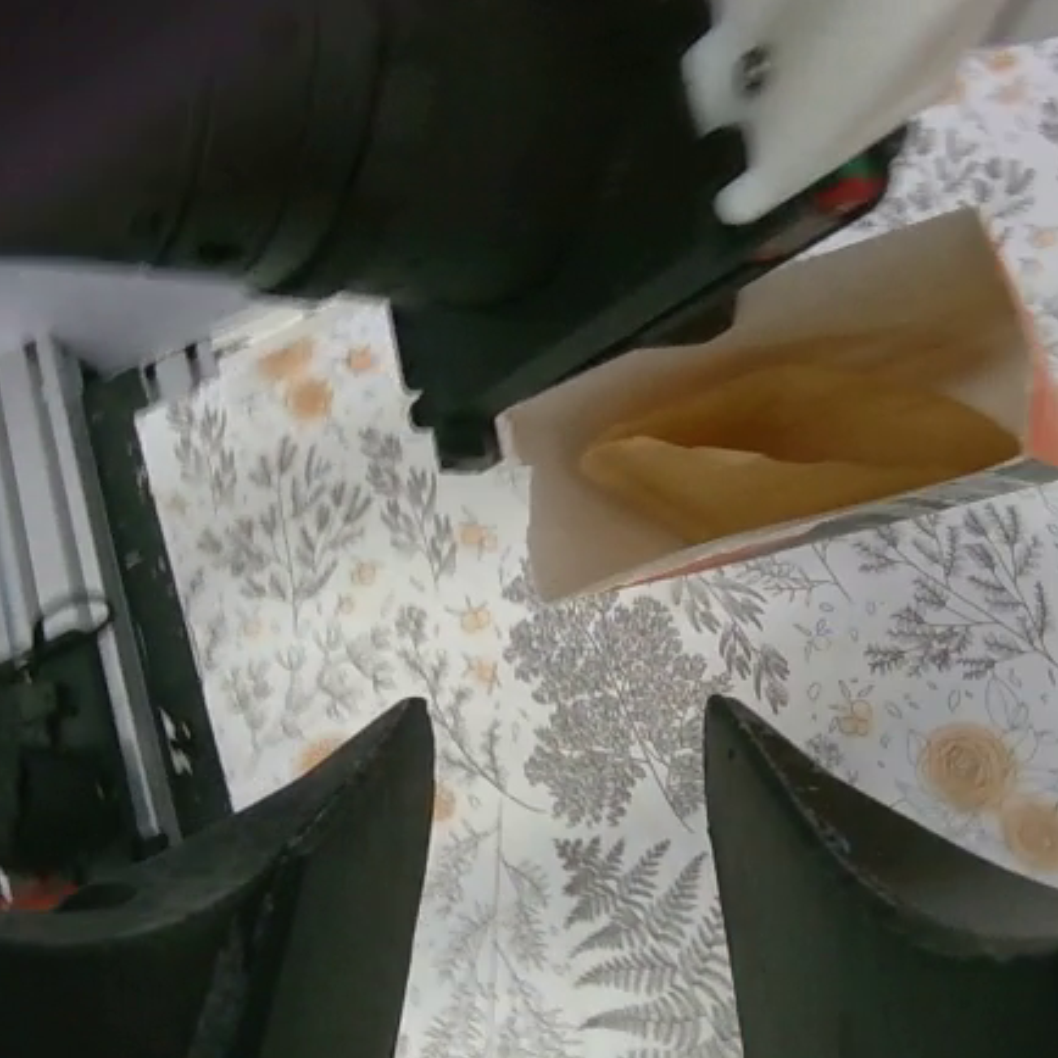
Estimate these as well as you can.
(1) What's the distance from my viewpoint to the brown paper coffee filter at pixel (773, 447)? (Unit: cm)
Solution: The distance between the lens and the brown paper coffee filter at pixel (773, 447) is 26.8 centimetres.
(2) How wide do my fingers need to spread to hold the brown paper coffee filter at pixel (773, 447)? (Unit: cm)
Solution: The brown paper coffee filter at pixel (773, 447) measures 4.1 centimetres across.
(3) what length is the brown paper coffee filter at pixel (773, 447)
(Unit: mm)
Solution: Measured along its longest side, the brown paper coffee filter at pixel (773, 447) is about 99 millimetres.
